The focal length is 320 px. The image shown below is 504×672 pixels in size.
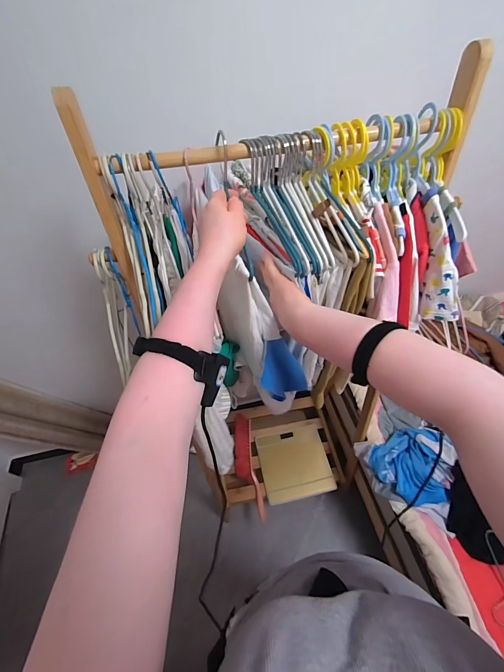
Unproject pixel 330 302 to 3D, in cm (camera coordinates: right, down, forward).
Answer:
(13.5, -5.7, 54.2)

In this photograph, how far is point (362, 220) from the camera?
1.620 feet

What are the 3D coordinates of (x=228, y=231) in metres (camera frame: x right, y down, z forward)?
(-0.030, -0.132, 0.402)

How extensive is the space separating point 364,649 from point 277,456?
118.2cm

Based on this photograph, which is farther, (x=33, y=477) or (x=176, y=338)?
(x=33, y=477)

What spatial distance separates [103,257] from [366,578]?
605 mm

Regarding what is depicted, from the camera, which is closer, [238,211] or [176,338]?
[176,338]

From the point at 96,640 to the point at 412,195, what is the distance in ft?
2.02

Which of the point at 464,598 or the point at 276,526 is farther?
the point at 276,526

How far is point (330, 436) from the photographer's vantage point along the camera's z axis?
142.4 cm

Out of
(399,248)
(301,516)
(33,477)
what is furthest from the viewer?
(33,477)

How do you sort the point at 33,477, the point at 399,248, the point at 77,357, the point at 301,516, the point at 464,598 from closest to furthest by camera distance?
the point at 399,248 → the point at 464,598 → the point at 77,357 → the point at 301,516 → the point at 33,477

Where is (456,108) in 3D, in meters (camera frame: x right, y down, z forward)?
(0.296, -0.329, 0.458)

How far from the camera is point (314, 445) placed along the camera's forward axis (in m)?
1.40

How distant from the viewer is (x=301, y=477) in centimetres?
133.4

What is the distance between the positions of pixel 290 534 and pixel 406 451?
30.07 inches

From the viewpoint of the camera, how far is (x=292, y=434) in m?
1.45

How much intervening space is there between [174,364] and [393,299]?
0.37 m

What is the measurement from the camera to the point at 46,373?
4.067 ft

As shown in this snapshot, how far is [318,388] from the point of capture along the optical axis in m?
0.76

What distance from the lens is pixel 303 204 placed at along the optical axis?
49.8 cm

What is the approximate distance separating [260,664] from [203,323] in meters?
0.30

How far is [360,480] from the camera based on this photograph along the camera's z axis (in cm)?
125.3
